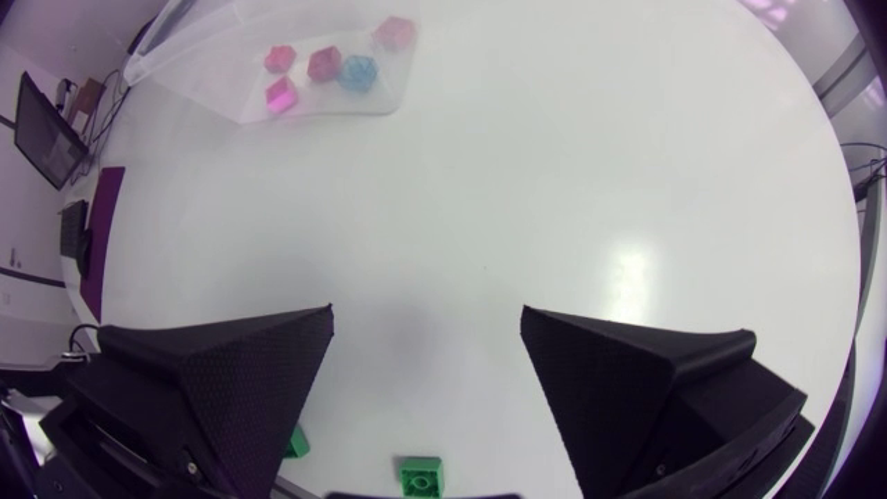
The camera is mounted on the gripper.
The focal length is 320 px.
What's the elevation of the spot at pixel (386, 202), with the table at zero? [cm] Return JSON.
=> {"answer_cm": 0.0}
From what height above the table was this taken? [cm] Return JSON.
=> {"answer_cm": 24.4}
